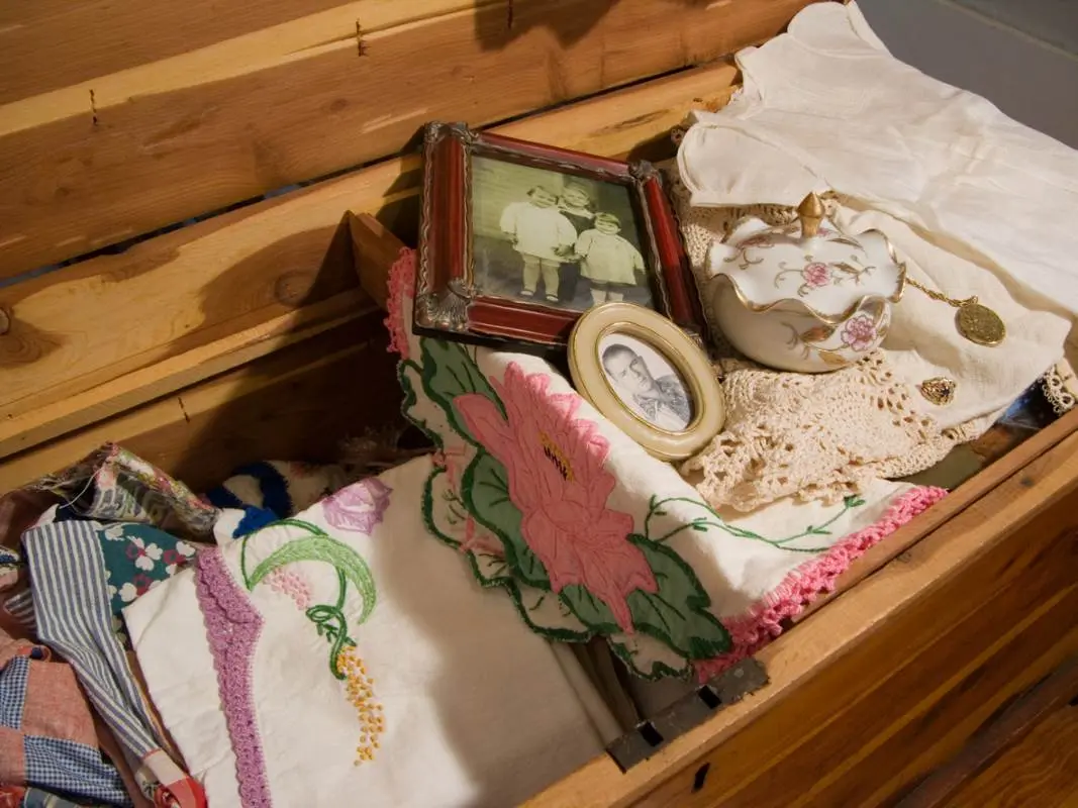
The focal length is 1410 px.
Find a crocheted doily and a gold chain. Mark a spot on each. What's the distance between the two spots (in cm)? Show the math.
Crocheted doily: pixel (817, 435), depth ≈ 86.8 cm
Gold chain: pixel (942, 295), depth ≈ 95.3 cm
Gap in the image plane ≈ 13.7 cm
Depth gap = 95.3 - 86.8 = 8.5 cm
Distance = √(gap in the image plane² + depth gap²) = √(13.7² + 8.5²) = 16.1 cm
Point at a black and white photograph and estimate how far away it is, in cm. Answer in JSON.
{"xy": [556, 237], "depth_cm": 98.7}
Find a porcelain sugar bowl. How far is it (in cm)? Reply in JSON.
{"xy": [804, 291], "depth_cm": 88.1}
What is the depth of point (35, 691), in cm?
88.3
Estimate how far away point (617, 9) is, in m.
1.107
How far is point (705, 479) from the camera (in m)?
0.846
